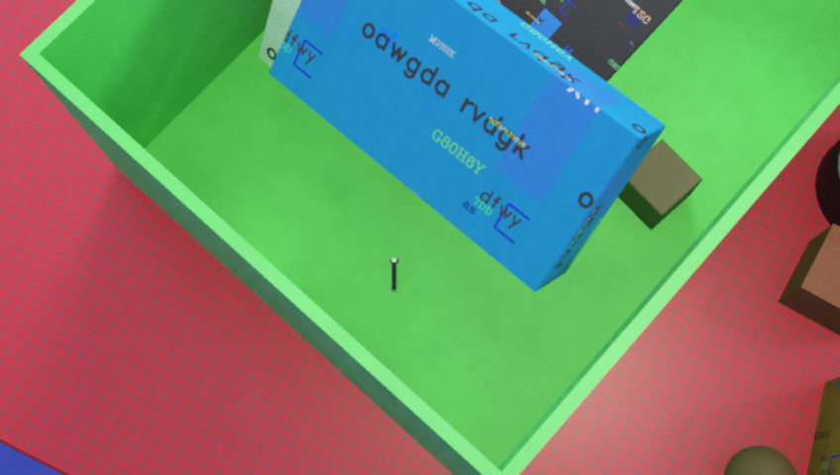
Question: Checking: how far is the box at x=472, y=119 from my camera right now?
Answer: approx. 52.6 cm

Question: Tell me the distance from the viewpoint to the block at x=659, y=185.
Answer: approx. 65.4 cm

Question: Distance from point x=395, y=0 to point x=48, y=375?
Answer: approx. 31.2 cm

Question: What's the range from the camera to point x=171, y=299?
Answer: approx. 67.5 cm

